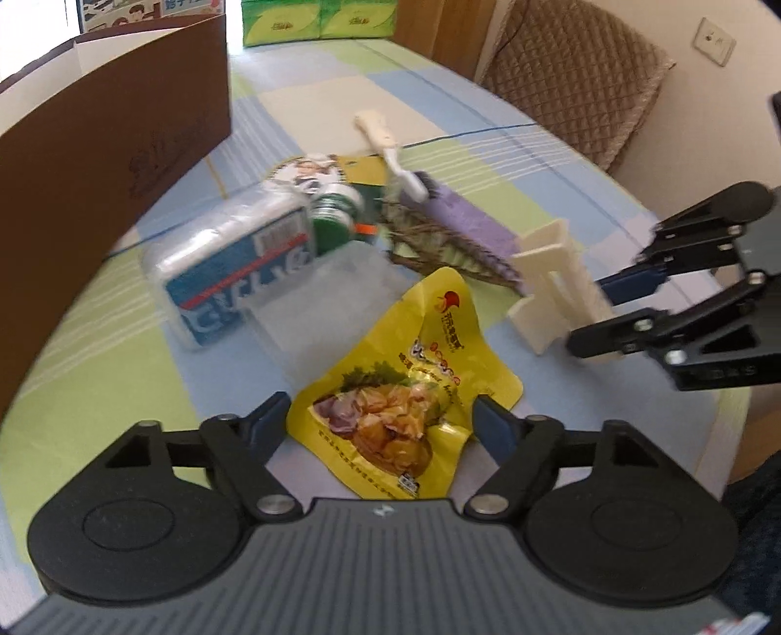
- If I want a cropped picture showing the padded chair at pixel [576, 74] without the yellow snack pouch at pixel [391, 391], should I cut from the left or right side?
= left
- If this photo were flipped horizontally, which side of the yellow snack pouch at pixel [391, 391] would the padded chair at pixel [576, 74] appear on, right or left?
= left
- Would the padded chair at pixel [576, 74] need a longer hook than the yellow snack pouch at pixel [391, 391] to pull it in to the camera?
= yes
